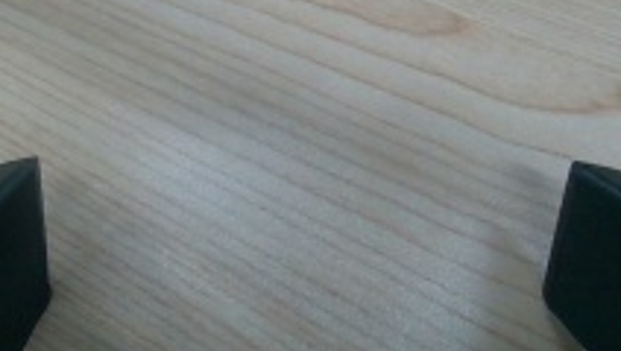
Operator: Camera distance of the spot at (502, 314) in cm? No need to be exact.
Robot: 10 cm
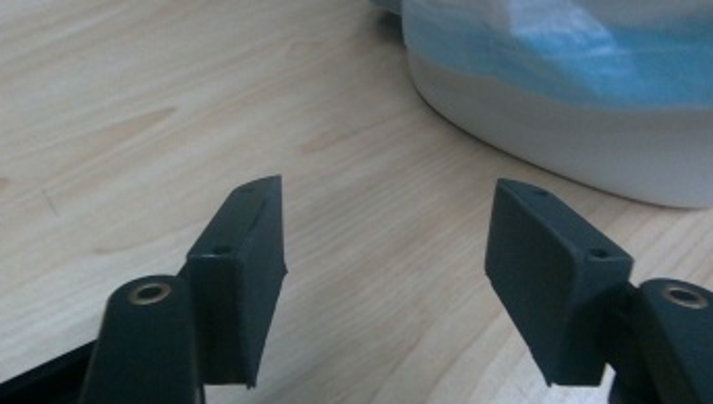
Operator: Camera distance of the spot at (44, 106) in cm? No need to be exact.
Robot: 20 cm
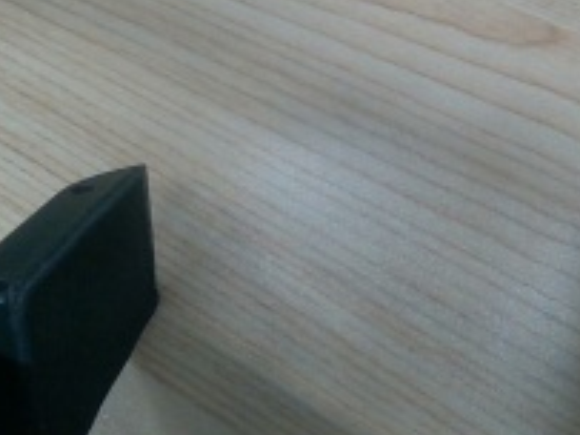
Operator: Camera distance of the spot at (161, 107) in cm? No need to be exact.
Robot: 12 cm
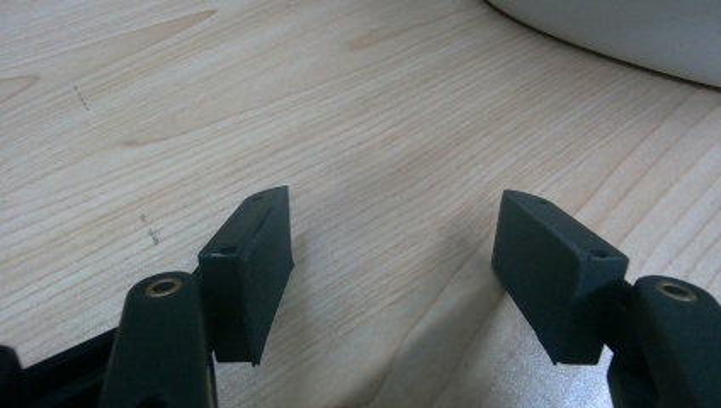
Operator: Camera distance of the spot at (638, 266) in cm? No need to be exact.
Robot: 11 cm
